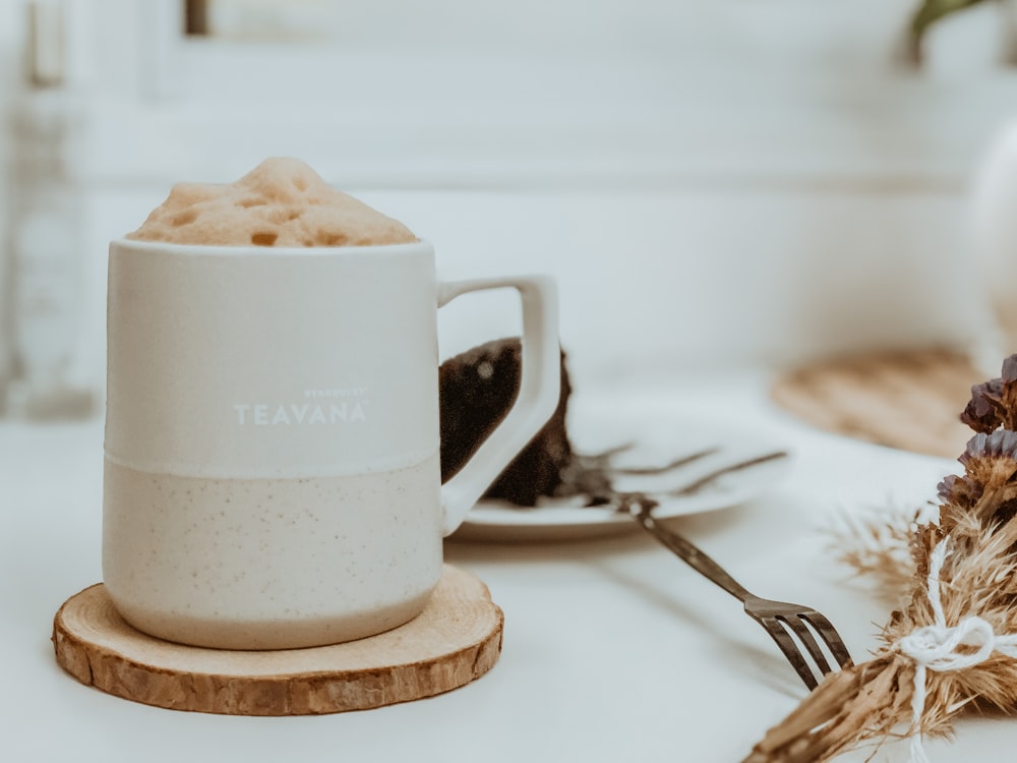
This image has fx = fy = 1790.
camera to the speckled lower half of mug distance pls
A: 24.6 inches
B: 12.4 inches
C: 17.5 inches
C
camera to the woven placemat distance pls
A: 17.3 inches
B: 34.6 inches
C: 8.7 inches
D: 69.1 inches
B
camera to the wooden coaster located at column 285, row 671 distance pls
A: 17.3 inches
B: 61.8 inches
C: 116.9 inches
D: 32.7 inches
A
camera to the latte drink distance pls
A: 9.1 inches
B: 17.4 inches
B
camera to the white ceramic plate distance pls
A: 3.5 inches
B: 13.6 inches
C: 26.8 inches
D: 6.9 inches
C
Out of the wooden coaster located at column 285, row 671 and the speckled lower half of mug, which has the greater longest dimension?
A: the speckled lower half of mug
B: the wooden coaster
B
